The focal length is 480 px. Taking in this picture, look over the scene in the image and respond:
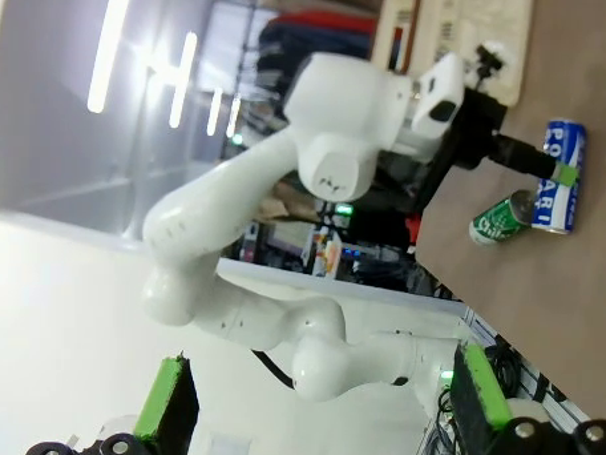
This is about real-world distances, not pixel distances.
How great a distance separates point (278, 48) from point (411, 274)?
149.2cm

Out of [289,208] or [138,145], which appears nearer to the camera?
[289,208]

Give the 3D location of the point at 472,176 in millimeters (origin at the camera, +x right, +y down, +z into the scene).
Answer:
(309, -92, 843)

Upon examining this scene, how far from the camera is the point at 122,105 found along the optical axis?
2845 millimetres

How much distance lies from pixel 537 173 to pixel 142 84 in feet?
9.975

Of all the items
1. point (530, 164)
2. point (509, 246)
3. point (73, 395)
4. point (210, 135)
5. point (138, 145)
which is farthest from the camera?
point (210, 135)

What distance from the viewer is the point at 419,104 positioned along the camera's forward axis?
47.7 cm

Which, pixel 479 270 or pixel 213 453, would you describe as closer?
pixel 479 270

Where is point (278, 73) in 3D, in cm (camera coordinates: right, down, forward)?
(-9.4, -57.5, 175.2)

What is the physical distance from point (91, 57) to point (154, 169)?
1.270 metres

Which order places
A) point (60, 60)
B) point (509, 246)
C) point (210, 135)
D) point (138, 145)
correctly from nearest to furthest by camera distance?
point (509, 246) < point (60, 60) < point (138, 145) < point (210, 135)

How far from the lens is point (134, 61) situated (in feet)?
9.440

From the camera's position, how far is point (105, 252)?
1.612 meters

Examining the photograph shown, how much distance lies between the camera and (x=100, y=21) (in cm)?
235.2

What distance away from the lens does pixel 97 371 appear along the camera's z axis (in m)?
1.670

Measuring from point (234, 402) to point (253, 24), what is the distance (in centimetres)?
310.0

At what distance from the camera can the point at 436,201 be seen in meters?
0.992

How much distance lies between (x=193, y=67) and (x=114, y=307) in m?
2.706

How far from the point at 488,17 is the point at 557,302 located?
1.463 feet

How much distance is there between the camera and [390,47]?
3.150ft

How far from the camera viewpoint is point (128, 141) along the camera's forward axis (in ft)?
9.867

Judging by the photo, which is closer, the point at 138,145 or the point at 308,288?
the point at 308,288

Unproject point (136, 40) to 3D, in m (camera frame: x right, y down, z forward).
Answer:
(-1.081, -1.194, 2.836)
